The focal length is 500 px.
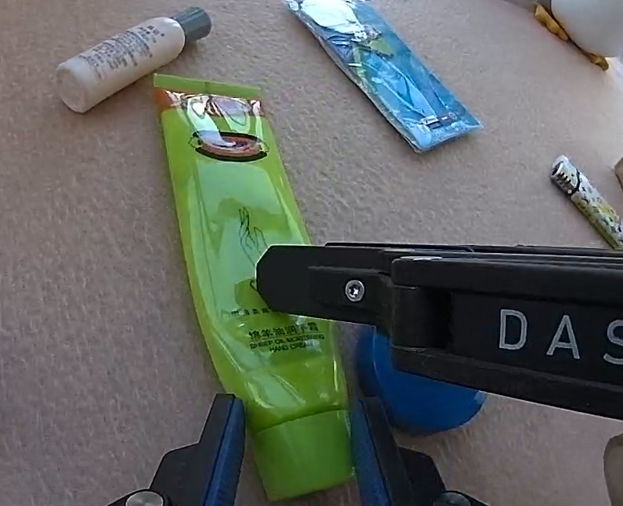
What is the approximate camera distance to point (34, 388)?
117 millimetres

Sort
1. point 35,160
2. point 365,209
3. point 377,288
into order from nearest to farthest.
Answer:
point 377,288 → point 35,160 → point 365,209

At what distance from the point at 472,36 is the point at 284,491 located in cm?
31.2

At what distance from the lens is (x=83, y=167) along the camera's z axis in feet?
0.51

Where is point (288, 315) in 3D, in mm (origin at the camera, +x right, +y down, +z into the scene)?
(-6, 18, 140)

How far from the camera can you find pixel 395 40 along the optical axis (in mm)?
256

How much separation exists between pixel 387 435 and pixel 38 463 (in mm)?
91

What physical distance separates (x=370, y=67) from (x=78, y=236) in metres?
0.16

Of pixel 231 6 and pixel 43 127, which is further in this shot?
pixel 231 6

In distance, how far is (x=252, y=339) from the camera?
0.13 m

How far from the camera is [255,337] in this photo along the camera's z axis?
0.443 feet

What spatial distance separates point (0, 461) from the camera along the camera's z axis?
0.10m

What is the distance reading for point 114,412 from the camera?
123 mm

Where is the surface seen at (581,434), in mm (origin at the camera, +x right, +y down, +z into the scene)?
(121, 79, 185)

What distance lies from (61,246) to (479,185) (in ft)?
0.61

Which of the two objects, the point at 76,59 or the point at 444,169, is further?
the point at 444,169

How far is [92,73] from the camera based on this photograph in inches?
5.95

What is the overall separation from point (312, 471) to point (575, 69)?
414 mm

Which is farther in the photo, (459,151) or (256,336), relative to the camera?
(459,151)

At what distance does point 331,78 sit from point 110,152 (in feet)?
0.37

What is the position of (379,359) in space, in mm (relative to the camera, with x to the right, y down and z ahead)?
(21, 32, 148)

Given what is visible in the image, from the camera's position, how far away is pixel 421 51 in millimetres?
271

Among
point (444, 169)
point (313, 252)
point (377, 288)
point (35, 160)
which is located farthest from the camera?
point (444, 169)
